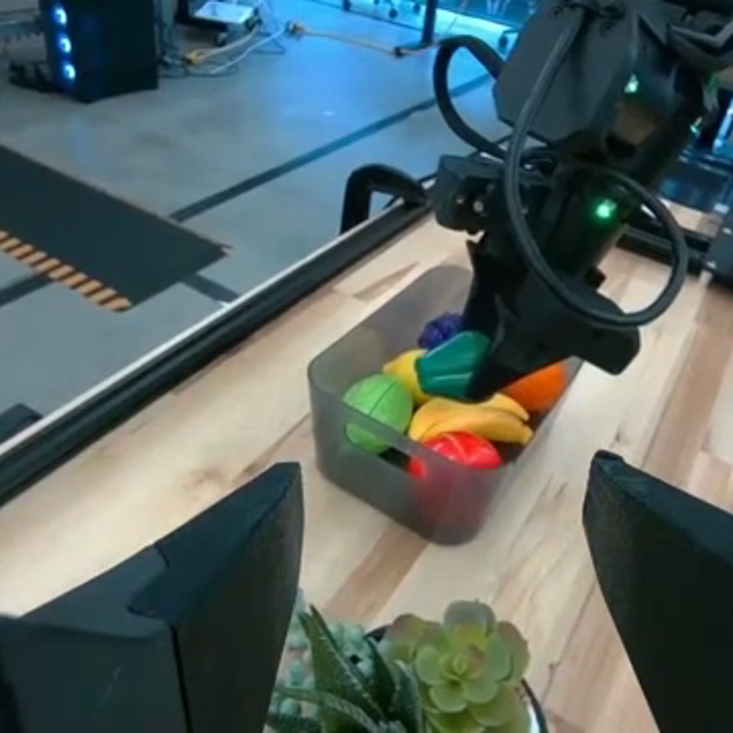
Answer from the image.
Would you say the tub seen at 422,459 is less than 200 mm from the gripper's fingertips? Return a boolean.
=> false
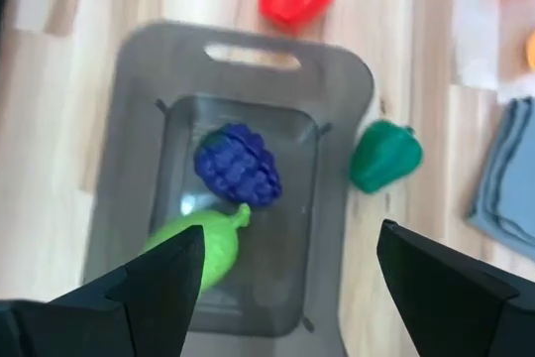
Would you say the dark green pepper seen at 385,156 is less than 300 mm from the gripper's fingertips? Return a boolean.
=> true
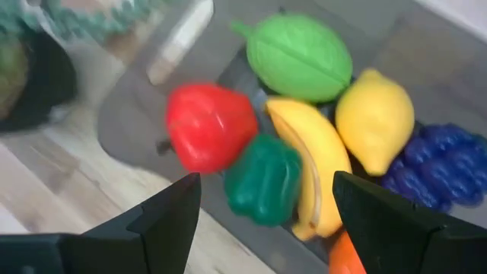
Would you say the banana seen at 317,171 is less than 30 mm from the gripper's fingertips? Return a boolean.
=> false
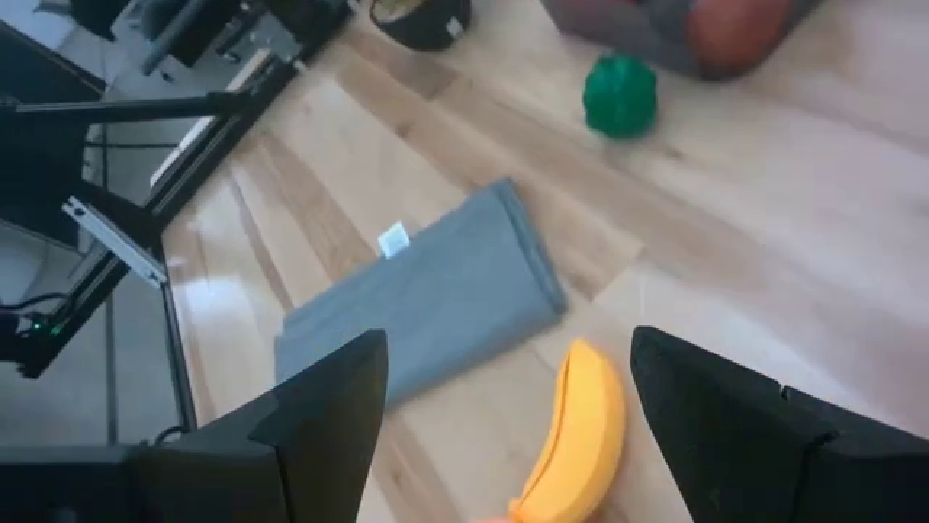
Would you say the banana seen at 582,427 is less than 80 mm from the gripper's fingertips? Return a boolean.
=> false
